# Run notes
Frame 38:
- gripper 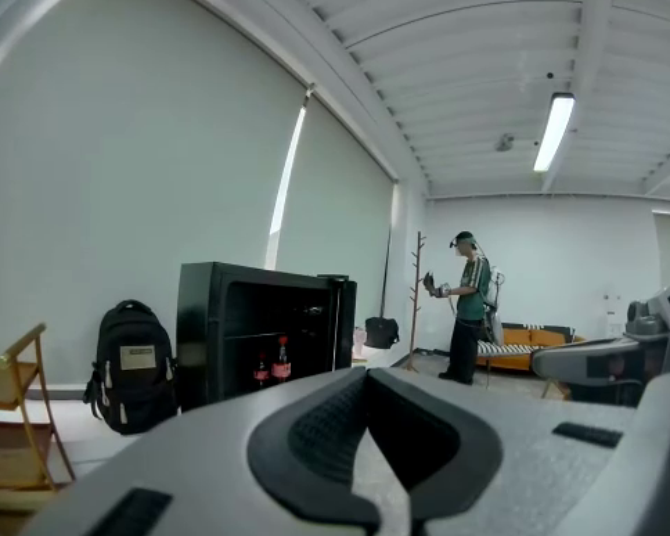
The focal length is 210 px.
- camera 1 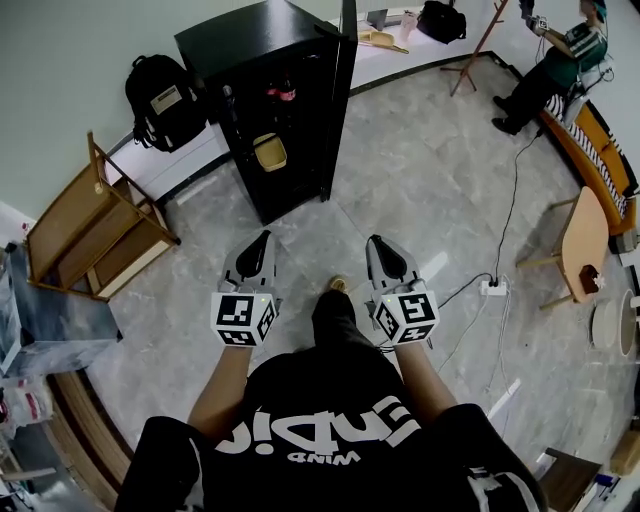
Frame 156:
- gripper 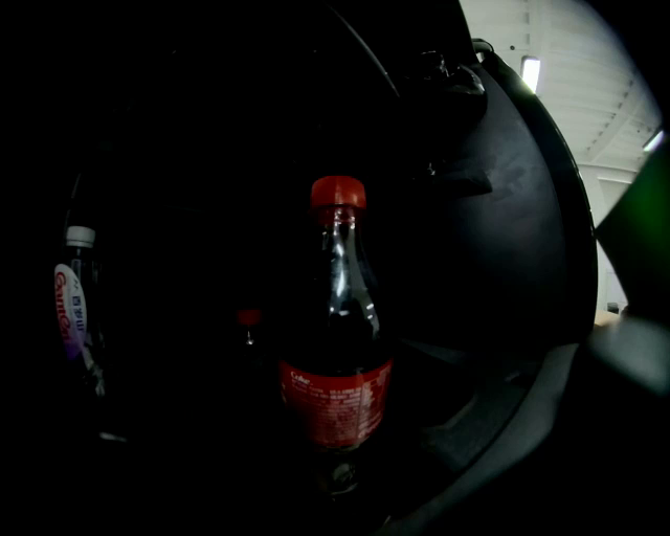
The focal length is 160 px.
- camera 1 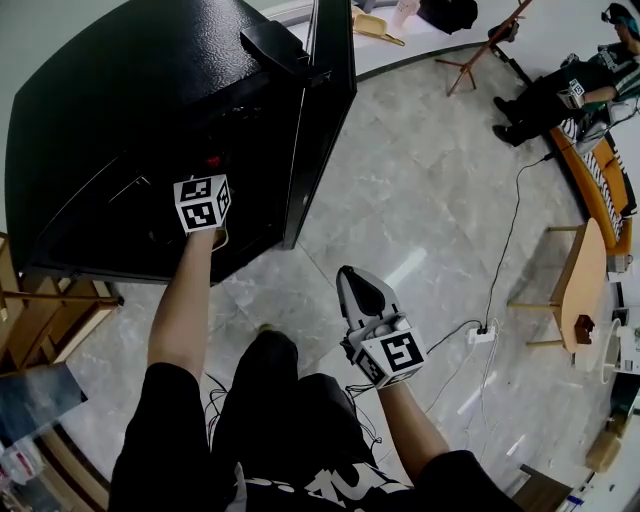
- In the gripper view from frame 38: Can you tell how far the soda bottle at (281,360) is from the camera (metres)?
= 0.66
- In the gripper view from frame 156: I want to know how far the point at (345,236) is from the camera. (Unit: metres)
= 0.09
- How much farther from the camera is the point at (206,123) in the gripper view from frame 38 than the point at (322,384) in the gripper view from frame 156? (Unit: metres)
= 0.83
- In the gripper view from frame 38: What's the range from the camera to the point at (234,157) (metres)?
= 1.04
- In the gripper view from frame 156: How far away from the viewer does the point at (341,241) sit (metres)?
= 0.08
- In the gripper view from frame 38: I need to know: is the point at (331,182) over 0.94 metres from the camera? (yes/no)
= yes
